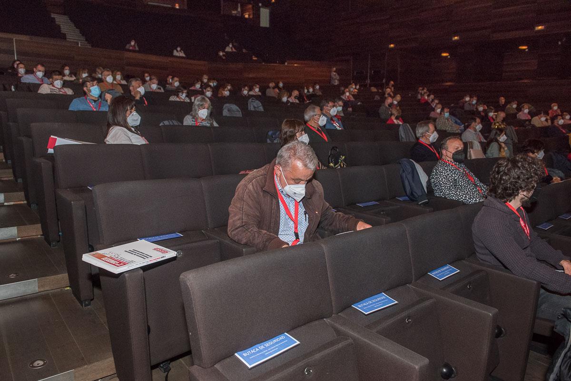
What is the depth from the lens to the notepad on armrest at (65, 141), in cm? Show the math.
Edge pixels: (51, 135), (95, 143)
True span parallel to the image plane: about 35.0 cm
Span in pixels = sqrt((95 - 51)^2 + (143 - 135)^2) = 45 px
Focal length: about 390 px
Distance = focal length * true span / span in pixels = 390 * 35.0 / 45 = 303.3 cm
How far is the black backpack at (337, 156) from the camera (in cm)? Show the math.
Edge pixels: (335, 146), (335, 168)
True span parallel to the image plane: about 23.1 cm
Span in pixels = 168 - 146 = 22 px
Distance = focal length * true span / span in pixels = 390 * 23.1 / 22 = 409.5 cm
